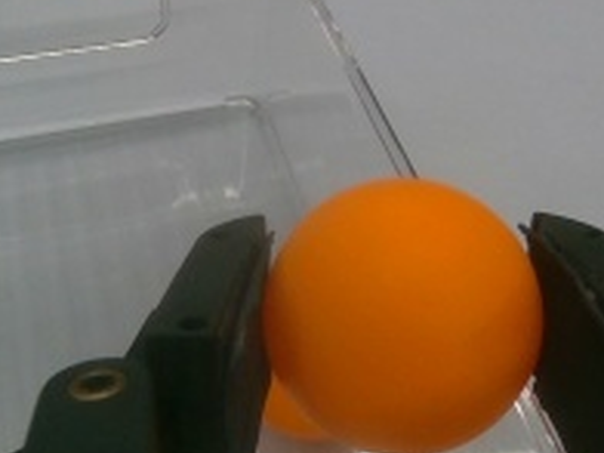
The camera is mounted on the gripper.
1. Depth check: is pixel x=309, y=60 in front of pixel x=263, y=174 from the camera's point of view?
No
2. Work out how far pixel x=309, y=60 is from pixel x=124, y=50.
7.5 cm
3. how far pixel x=263, y=174 from pixel x=546, y=180
10.9 cm
4. Q: distance between pixel x=300, y=312 and pixel x=559, y=392?
3.4 cm
5. ok so pixel x=546, y=180 and pixel x=559, y=392, which one is further away from the camera in this shot
Pixel x=546, y=180
6. Looking at this photo, what's the depth of pixel x=516, y=155?
26.0 cm
7. Let me know the depth of pixel x=124, y=50.
27.3 cm
8. is pixel x=300, y=312 further away than 4 cm from cam
Yes
